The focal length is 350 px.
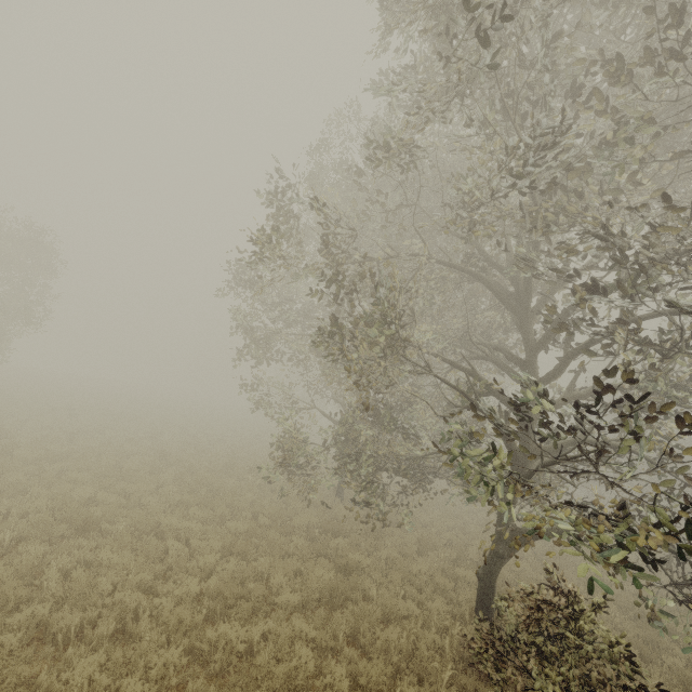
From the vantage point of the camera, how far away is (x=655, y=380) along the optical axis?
5.48m

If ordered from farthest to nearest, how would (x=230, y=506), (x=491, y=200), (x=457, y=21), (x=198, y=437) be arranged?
(x=198, y=437) > (x=230, y=506) > (x=491, y=200) > (x=457, y=21)

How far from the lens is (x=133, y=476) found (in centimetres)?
1298

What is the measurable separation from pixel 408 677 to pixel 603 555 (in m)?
4.83

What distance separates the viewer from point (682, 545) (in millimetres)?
3412

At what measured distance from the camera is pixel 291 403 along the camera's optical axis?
18.0 metres

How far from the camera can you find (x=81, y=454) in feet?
47.9

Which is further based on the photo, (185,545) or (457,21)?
(185,545)

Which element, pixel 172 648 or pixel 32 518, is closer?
pixel 172 648

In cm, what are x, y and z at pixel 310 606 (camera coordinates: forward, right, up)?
(777, -79, -584)

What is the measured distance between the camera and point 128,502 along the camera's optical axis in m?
10.7

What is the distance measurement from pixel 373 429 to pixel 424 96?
8901 mm

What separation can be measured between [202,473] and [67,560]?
26.2ft

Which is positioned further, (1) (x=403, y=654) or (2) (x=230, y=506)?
(2) (x=230, y=506)

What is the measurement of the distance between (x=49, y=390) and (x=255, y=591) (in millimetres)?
30519

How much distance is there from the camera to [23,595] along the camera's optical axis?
5711 millimetres

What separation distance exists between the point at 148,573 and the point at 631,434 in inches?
356

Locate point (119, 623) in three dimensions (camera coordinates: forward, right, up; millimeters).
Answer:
(6211, -4066, -4978)

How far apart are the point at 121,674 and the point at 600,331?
10138 mm

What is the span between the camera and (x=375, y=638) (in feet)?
24.0

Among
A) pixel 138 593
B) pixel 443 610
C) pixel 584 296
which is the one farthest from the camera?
pixel 443 610
